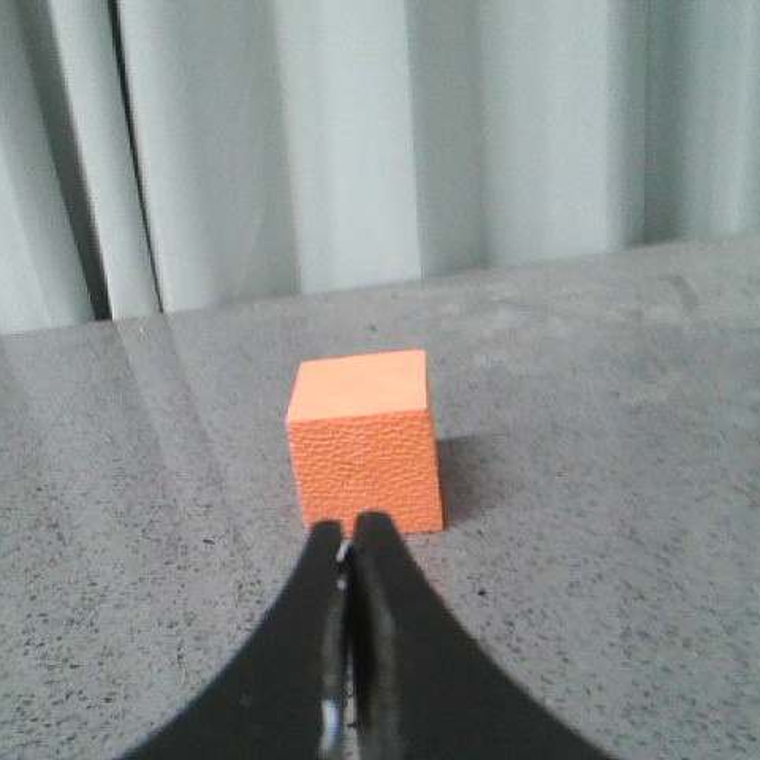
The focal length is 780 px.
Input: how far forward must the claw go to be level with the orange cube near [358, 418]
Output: 18.4 cm
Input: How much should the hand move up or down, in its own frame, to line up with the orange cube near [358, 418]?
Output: Down by 5.9 cm
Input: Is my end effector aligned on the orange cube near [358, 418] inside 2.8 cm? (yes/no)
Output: No
